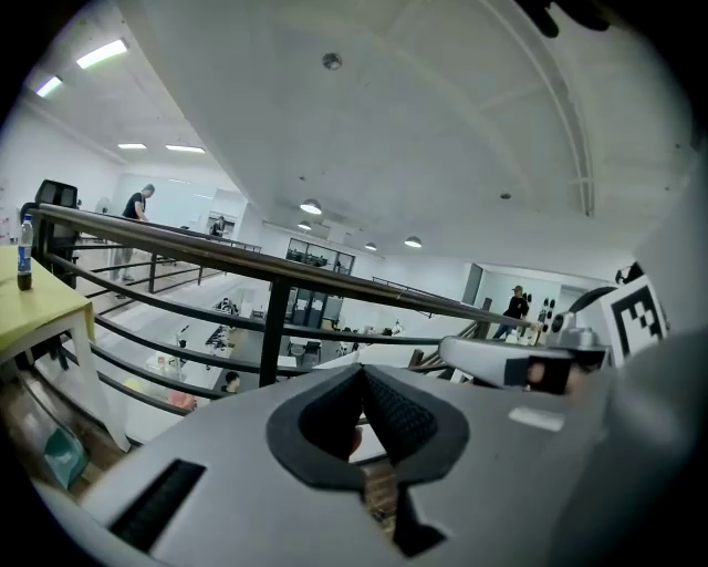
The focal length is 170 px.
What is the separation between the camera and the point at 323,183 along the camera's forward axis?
13.144ft

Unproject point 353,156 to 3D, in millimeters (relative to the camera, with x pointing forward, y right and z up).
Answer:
(3025, -59, 2637)

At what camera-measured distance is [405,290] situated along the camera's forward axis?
0.69m

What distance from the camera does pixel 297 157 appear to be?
3.06m

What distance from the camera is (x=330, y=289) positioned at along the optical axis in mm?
568

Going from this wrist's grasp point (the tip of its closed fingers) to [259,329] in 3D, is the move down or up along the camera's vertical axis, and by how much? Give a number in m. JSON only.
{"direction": "down", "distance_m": 0.107}

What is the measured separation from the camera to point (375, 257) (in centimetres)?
754.1

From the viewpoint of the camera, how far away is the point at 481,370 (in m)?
0.10

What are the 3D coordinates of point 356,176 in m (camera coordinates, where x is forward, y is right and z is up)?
(3.630, 0.012, 2.543)

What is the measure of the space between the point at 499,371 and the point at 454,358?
36 millimetres

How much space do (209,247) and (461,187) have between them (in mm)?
4236

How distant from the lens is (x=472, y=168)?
2.43 metres

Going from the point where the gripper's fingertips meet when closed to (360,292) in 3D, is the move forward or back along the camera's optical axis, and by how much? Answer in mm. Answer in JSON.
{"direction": "forward", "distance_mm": 499}

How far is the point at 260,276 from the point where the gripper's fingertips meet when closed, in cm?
48.6

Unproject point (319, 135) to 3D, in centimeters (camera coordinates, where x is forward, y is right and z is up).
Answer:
(250.3, -69.5, 275.2)

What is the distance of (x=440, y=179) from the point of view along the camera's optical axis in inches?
118.81

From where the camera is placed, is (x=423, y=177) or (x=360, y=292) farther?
(x=423, y=177)

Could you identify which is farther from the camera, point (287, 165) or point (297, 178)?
point (297, 178)

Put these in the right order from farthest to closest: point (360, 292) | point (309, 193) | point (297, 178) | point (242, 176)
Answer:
point (309, 193) > point (297, 178) > point (242, 176) > point (360, 292)

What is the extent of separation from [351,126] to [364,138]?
34.1 cm

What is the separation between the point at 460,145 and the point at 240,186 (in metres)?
4.32

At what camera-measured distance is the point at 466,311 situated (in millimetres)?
882

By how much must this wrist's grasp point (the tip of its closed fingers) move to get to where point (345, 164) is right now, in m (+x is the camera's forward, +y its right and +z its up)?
(3.166, -0.243, 2.685)

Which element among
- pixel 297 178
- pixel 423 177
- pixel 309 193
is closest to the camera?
pixel 423 177

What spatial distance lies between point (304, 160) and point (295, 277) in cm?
388.4

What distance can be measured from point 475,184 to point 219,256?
4.18 metres

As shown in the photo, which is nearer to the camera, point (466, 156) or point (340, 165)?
point (466, 156)
